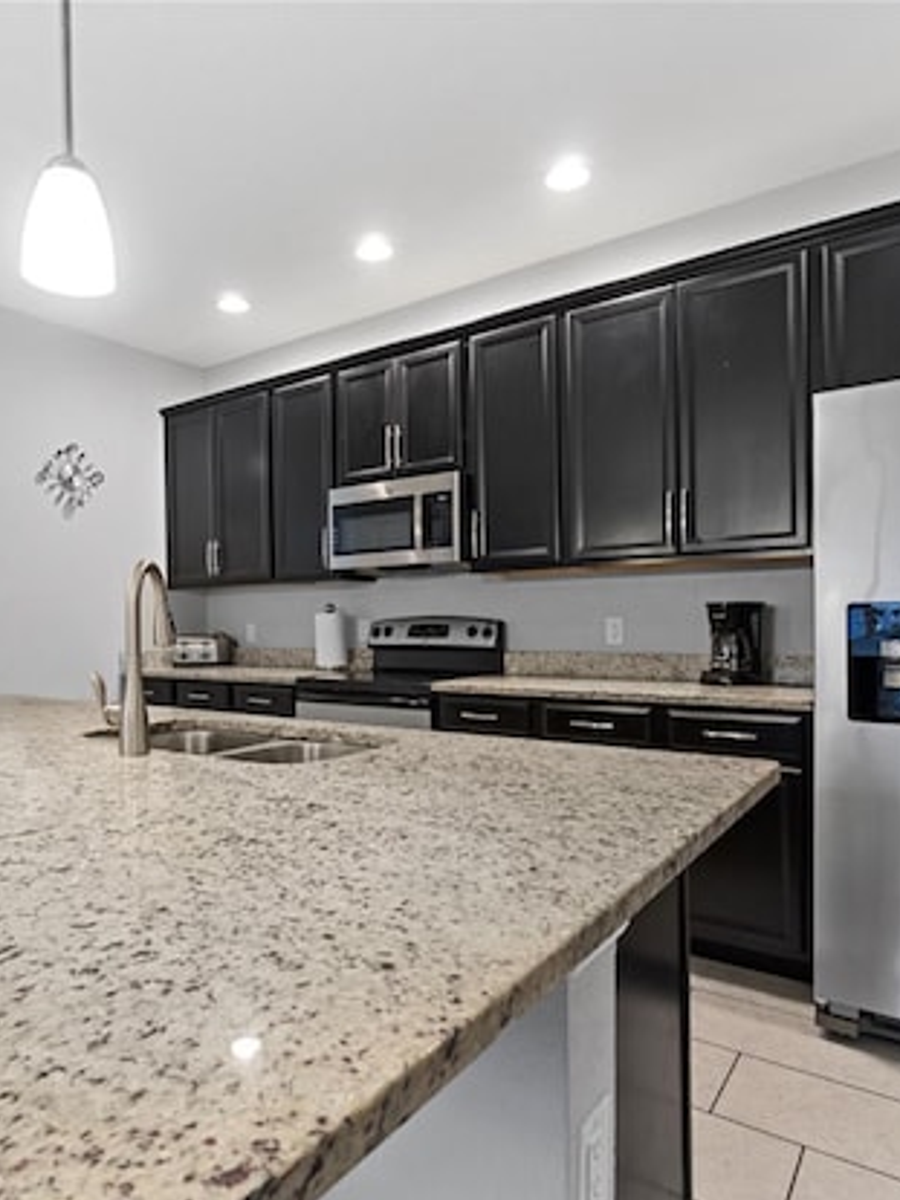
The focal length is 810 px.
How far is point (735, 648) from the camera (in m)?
3.05
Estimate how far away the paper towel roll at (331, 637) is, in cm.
443.0
